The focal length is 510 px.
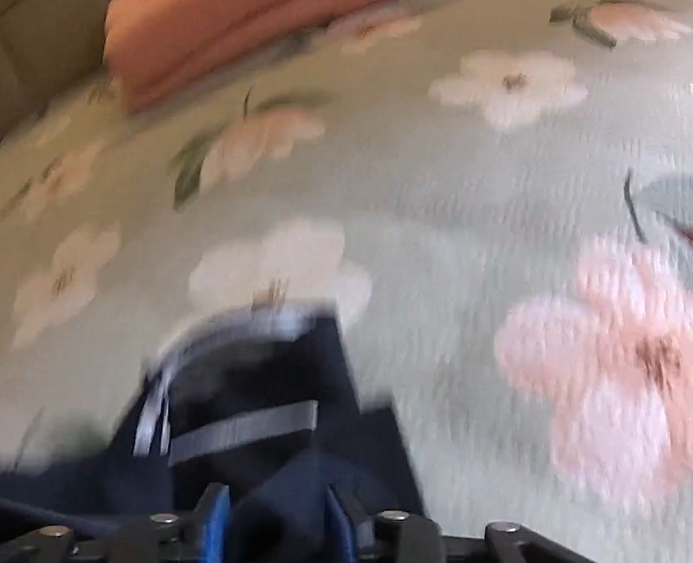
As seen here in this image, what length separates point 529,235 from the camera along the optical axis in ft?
1.352

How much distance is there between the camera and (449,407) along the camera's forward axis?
0.331m

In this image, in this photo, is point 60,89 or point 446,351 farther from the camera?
point 60,89

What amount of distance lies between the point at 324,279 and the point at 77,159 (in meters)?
0.730

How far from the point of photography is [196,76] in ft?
3.003

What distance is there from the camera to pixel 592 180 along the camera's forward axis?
436 millimetres

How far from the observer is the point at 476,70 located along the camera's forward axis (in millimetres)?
627

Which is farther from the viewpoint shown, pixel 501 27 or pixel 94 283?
pixel 501 27

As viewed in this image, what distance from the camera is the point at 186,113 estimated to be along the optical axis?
828mm

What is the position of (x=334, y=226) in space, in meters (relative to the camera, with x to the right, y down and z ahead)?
(-0.011, -0.054, 0.492)

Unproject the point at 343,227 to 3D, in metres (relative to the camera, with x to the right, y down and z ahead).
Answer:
(-0.002, -0.053, 0.485)

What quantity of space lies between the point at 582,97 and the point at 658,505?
1.517 feet

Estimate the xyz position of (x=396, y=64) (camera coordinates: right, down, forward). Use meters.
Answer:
(0.081, -0.326, 0.701)

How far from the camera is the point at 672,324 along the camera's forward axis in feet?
1.042

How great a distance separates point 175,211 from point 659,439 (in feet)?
1.871

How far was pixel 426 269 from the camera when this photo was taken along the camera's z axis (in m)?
0.419

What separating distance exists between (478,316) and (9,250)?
78.6 centimetres

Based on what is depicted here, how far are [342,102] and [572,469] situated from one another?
54.6 cm

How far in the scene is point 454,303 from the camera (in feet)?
1.272

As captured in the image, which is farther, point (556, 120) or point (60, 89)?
point (60, 89)

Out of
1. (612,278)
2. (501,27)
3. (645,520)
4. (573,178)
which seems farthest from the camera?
(501,27)

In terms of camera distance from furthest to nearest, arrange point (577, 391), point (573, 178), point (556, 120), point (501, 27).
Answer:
point (501, 27), point (556, 120), point (573, 178), point (577, 391)

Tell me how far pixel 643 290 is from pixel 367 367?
0.228m
